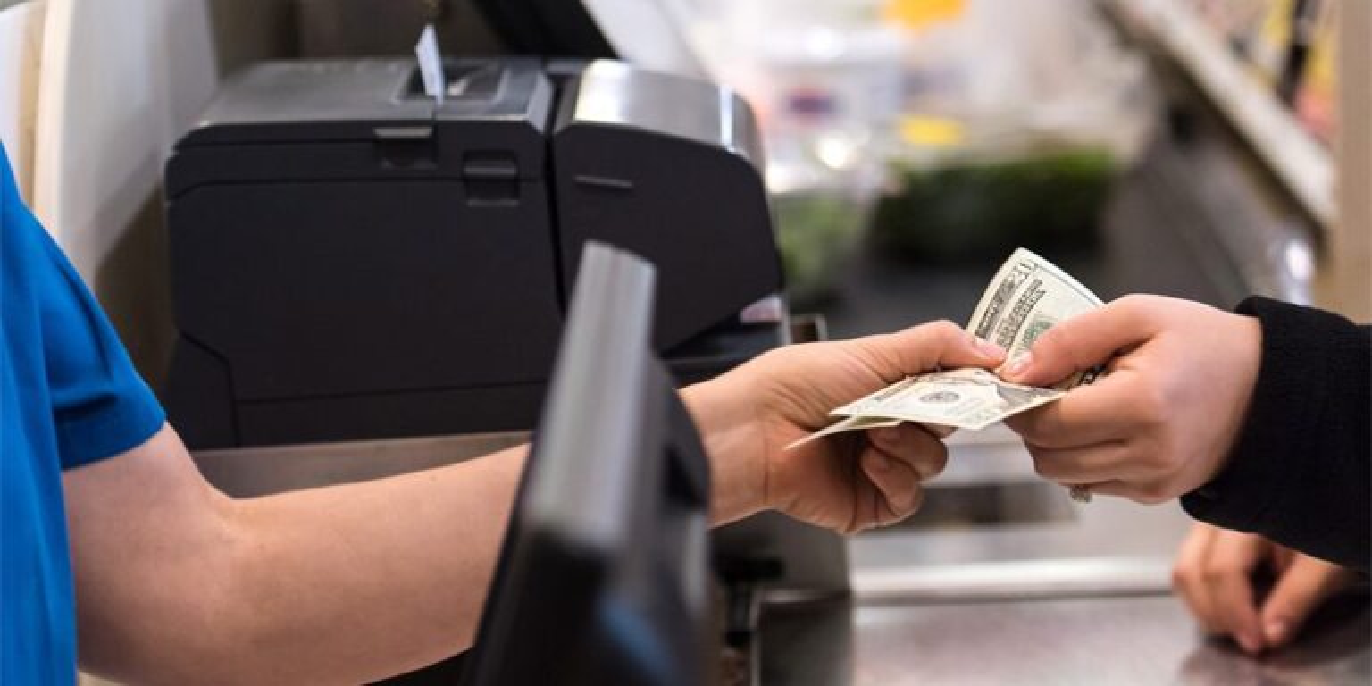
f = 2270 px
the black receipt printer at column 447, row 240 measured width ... 185 mm
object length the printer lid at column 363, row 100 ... 188 mm
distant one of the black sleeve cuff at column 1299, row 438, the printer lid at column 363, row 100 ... the printer lid
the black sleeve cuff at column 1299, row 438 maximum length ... 100 mm
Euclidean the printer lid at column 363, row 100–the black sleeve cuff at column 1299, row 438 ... 494 mm
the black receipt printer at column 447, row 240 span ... 298 mm
